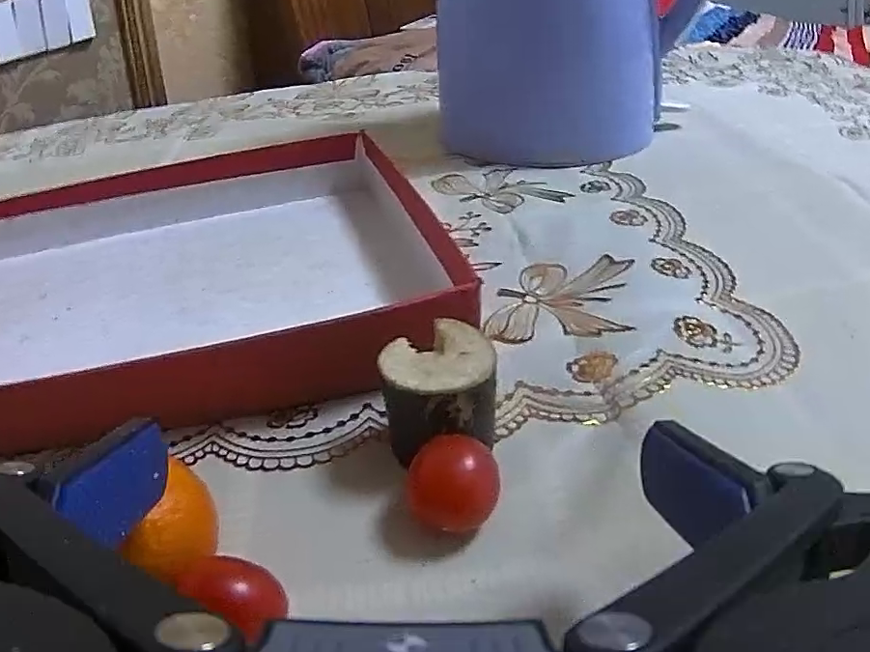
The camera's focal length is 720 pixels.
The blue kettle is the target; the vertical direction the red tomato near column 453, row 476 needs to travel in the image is up.
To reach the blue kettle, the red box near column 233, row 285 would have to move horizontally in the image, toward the right.
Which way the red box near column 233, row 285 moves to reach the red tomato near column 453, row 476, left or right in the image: right.
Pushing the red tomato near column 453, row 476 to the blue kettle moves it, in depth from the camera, farther
